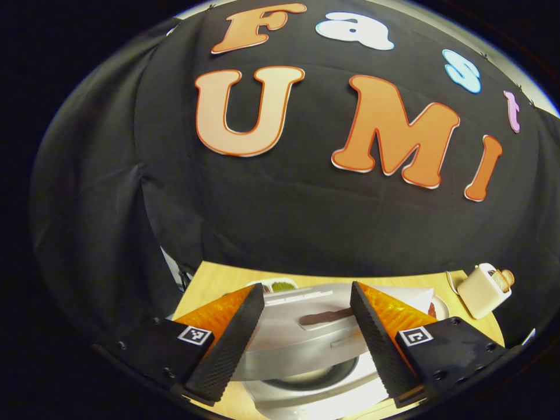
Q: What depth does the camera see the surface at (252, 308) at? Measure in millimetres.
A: 120mm
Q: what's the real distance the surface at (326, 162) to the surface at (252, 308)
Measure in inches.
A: 16.1in
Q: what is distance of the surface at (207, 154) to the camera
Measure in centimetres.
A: 50.6cm
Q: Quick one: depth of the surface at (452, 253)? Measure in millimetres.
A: 521mm
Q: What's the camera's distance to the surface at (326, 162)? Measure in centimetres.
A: 43.8cm
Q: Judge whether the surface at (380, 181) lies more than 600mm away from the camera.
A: No
